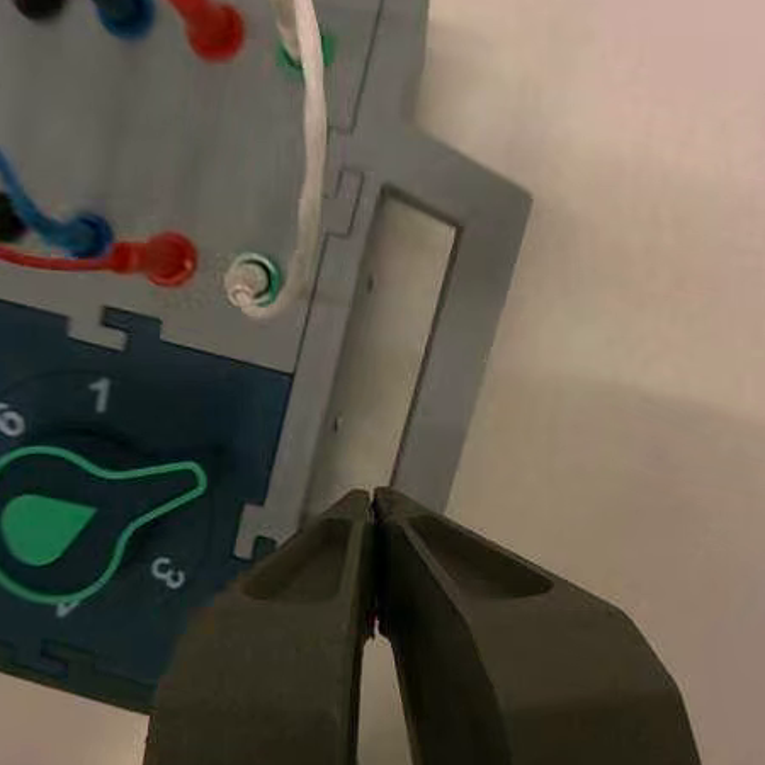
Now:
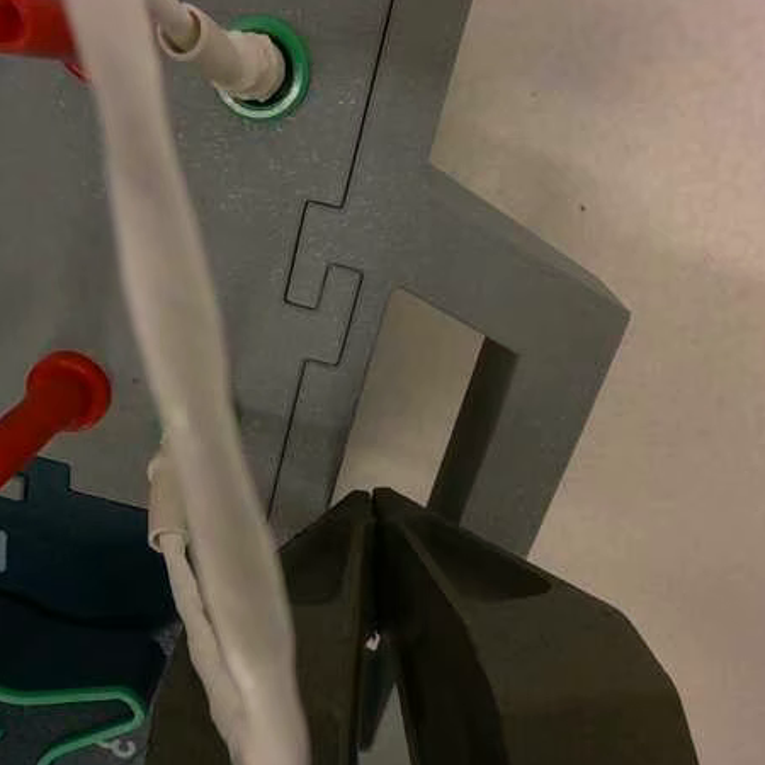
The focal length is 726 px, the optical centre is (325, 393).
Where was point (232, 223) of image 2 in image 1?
[282, 144]
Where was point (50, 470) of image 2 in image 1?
[145, 325]
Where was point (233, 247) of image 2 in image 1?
[283, 159]
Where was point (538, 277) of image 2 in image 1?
[474, 174]
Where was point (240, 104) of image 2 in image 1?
[291, 68]
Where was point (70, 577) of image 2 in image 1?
[151, 414]
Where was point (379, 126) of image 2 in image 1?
[373, 82]
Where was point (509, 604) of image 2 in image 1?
on the gripper
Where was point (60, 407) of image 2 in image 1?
[167, 254]
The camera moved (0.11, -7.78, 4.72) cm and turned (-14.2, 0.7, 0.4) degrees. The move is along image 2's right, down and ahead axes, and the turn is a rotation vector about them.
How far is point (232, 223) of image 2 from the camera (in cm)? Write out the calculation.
In image 1: (282, 144)
Lens distortion: small
Corrected for the turn = (282, 144) rotated by (14.2, -0.7, -0.4) degrees = (264, -81)
Disparity in y = -81 - 223 = -304 px
Pixels from centre = -81 - 393 = -474 px
Depth = (focal length * move down - pixels from centre * move ahead) / disparity = (726 * (-7.78) - (-474) * 4.72) / (-304) = (-5648.28 - (-2237.28)) / (-304) = -3411 / (-304) = 11.2 cm
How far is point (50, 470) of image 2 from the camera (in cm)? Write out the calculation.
In image 1: (145, 325)
Lens distortion: small
Corrected for the turn = (145, 325) rotated by (14.2, -0.7, -0.4) degrees = (124, 136)
Disparity in y = 136 - 470 = -334 px
Pixels from centre = 136 - 393 = -257 px
Depth = (focal length * move down - pixels from centre * move ahead) / disparity = (726 * (-7.78) - (-257) * 4.72) / (-334) = (-5648.28 - (-1213.04)) / (-334) = -4435.24 / (-334) = 13.3 cm
